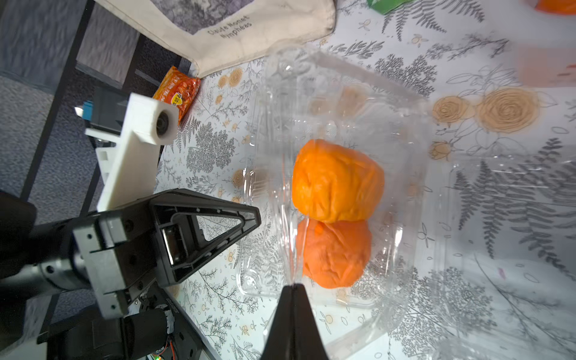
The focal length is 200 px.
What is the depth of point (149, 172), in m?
0.163
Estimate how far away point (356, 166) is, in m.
0.163
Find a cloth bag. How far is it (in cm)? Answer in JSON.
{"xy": [219, 33], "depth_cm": 36.8}
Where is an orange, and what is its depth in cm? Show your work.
Location: (337, 178)
Opposite edges: (325, 222), (348, 148)
Span in pixels = √((348 − 325)² + (222 − 148)²) = 77 px
Real span ≈ 6.0 cm
Depth = focal length × real span / span in pixels = 200 × 6.0 / 77 = 15.6 cm
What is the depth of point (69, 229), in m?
0.150
